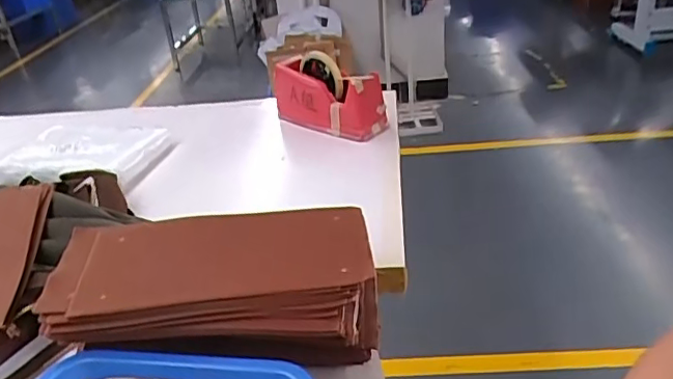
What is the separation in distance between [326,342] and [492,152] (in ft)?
6.192

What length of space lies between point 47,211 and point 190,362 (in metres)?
0.314

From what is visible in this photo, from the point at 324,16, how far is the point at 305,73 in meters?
1.602

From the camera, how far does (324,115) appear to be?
89.6cm

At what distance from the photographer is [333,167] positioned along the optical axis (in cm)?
96.8

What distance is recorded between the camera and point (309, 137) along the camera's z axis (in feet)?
3.081

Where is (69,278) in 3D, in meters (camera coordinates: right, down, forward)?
(-0.230, 0.077, 0.502)

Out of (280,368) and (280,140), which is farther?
(280,140)

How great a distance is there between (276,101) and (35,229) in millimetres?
460

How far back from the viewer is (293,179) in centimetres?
101.4

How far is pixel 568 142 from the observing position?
2.233 meters

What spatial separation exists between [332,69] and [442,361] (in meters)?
0.827

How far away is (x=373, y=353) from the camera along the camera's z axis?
0.509m

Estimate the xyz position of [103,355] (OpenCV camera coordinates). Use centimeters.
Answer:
(-19.0, 13.5, 47.3)

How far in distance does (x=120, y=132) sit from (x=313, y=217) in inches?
18.78

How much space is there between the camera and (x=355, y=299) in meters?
0.470

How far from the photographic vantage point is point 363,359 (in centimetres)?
50.1

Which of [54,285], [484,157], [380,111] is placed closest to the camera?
[54,285]

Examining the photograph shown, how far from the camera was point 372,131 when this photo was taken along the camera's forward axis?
88.3cm

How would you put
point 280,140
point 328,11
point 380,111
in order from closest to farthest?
point 380,111 → point 280,140 → point 328,11

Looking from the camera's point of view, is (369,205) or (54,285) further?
(369,205)

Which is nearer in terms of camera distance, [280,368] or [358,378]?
[280,368]

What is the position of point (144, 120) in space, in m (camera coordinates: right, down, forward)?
(-0.310, -0.111, 0.942)
